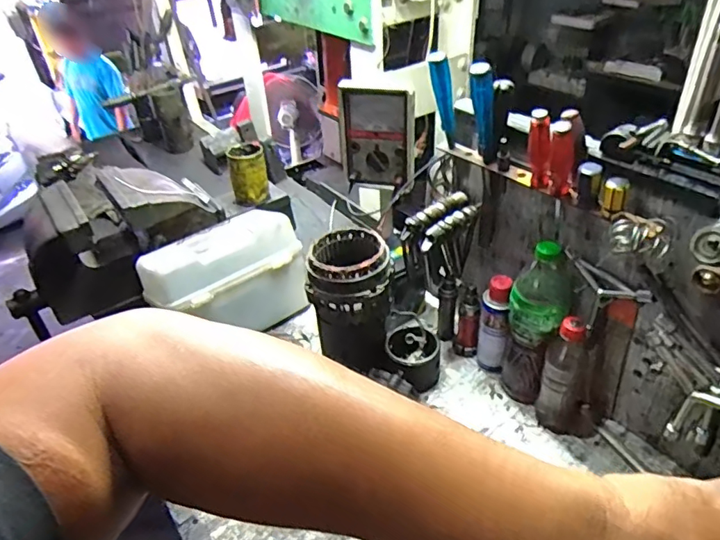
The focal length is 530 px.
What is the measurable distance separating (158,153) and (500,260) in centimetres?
137.8

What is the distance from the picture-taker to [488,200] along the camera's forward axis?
78.8 centimetres

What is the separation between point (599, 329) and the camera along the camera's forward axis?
2.400 feet

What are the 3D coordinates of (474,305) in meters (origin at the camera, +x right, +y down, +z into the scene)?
(0.186, 0.057, 0.869)

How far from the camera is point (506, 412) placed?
82.4cm

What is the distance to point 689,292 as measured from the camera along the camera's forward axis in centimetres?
60.3

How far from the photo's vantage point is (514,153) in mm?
699

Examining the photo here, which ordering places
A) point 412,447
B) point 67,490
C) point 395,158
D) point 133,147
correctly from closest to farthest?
1. point 67,490
2. point 412,447
3. point 395,158
4. point 133,147

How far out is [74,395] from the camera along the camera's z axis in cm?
23.3

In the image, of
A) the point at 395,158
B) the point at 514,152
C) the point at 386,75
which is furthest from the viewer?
the point at 386,75

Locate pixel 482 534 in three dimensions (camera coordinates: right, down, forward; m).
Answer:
(0.054, 0.116, 0.235)

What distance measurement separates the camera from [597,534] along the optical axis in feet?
0.760

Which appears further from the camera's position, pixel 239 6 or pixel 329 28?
pixel 239 6

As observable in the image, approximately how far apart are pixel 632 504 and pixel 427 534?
0.096 metres

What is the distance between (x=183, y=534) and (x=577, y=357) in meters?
0.571

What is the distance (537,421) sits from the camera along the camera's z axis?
31.63 inches

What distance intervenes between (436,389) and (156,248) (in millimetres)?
566

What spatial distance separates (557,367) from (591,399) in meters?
0.119

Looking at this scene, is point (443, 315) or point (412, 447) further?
point (443, 315)

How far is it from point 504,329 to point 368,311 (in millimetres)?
211

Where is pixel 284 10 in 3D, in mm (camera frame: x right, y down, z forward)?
(-202, -694, 1413)

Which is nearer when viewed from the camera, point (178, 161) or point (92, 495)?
point (92, 495)

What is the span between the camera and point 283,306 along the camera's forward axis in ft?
3.332
